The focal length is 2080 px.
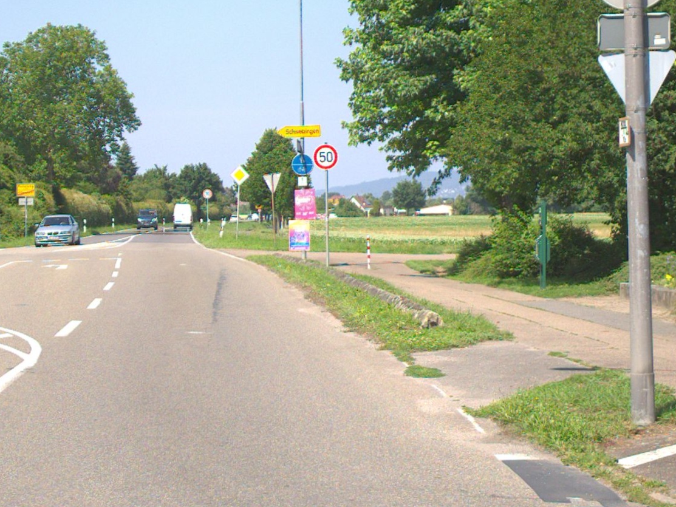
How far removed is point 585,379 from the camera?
59.2ft

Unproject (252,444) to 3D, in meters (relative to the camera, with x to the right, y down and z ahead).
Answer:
(-0.57, 1.26, 13.86)

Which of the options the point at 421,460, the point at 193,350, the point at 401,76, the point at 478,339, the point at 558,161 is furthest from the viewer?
the point at 401,76

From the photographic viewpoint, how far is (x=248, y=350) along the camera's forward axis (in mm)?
21597

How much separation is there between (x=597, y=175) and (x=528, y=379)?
23.5 meters

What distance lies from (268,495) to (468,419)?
4159 millimetres

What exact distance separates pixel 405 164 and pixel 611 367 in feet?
122

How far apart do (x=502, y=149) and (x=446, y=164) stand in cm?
1103

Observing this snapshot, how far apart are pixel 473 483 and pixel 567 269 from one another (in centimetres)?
3657

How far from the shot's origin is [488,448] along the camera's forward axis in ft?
45.7

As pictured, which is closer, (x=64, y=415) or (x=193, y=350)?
(x=64, y=415)

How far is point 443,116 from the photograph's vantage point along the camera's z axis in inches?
2084

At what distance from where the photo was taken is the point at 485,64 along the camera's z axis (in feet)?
170

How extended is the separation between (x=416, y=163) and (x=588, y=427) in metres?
41.5

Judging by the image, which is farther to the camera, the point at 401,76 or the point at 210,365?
the point at 401,76

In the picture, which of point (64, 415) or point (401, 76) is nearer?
point (64, 415)

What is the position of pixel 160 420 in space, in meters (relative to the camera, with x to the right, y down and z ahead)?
(-1.27, 1.19, 14.94)

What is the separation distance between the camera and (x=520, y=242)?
162 feet

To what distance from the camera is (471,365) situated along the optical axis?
65.6 feet

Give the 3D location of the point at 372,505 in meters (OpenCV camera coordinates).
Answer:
(0.18, 1.33, 11.06)

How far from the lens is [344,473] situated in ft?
40.6

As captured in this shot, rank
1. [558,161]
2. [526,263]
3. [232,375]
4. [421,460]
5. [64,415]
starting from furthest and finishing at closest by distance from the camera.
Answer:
[526,263] > [558,161] > [232,375] > [64,415] > [421,460]

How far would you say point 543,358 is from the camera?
20.8 m
